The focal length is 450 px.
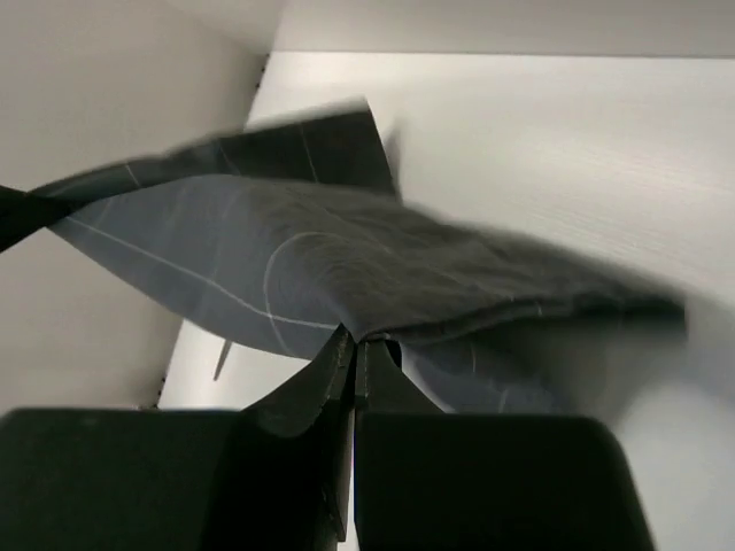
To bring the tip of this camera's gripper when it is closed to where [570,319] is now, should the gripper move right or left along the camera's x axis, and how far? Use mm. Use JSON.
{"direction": "right", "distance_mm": 165}

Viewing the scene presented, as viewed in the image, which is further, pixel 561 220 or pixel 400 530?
pixel 561 220

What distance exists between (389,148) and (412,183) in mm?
68

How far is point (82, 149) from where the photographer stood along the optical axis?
2.330ft

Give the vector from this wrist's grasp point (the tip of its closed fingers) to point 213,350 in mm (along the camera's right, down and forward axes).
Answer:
(-275, 115, 617)

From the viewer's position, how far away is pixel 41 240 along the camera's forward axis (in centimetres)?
71.6

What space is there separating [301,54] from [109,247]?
51.1 centimetres

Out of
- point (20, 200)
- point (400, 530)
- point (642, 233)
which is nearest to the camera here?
point (400, 530)

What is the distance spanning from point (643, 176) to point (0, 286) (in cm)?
88.5

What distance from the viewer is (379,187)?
52.9 cm

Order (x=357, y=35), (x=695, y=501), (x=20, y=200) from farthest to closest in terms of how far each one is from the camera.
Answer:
1. (x=357, y=35)
2. (x=20, y=200)
3. (x=695, y=501)

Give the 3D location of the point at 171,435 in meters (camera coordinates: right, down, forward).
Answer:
(-0.015, 0.012, 0.032)

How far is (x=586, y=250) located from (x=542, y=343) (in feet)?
0.288

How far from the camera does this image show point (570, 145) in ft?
1.348

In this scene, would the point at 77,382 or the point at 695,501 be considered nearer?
the point at 695,501

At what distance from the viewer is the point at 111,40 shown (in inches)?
27.05

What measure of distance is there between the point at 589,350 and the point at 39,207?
0.500m

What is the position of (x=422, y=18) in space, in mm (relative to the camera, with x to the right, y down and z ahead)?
(46, -261, 462)

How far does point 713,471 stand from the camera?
30.1 centimetres

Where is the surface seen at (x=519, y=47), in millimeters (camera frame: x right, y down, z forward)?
(141, -223, 445)

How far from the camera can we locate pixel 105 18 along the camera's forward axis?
0.672m

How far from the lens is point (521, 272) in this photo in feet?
1.210

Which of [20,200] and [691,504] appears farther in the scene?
[20,200]

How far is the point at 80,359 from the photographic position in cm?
81.8

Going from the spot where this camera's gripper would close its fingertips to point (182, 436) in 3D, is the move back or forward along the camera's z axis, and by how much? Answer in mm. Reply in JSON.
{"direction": "back", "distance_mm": 117}

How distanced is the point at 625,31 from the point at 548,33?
0.067m

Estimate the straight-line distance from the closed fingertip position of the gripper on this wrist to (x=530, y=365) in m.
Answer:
0.268
